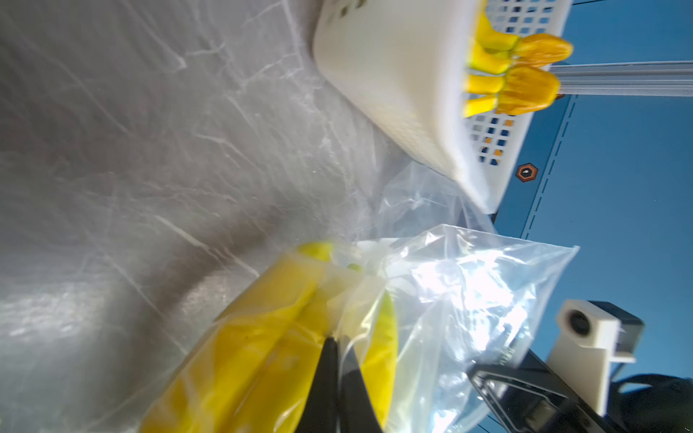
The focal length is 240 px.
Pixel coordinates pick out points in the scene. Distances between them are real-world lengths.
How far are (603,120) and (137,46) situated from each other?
2.761 ft

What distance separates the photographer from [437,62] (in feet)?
0.24

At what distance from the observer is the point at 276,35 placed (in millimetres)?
136

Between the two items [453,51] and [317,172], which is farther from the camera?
[317,172]

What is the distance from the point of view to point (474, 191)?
143 mm

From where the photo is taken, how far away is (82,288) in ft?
0.34

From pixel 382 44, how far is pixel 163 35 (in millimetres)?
90

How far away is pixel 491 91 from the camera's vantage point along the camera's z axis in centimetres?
22.3

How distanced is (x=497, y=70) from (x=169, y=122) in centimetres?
25.7

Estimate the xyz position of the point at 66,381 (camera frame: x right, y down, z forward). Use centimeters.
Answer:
(-12.1, 7.0, 10.7)

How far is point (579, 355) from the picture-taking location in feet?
0.75

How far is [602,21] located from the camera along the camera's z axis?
454 mm

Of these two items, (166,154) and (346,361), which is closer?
(346,361)

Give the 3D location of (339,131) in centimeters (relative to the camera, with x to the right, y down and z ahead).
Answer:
(0.0, -6.2, 19.7)

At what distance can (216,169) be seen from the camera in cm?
13.1

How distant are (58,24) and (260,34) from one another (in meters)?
0.08

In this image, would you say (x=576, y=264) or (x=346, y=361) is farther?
(x=576, y=264)

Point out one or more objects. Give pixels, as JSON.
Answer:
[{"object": "film", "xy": [262, 337]}]
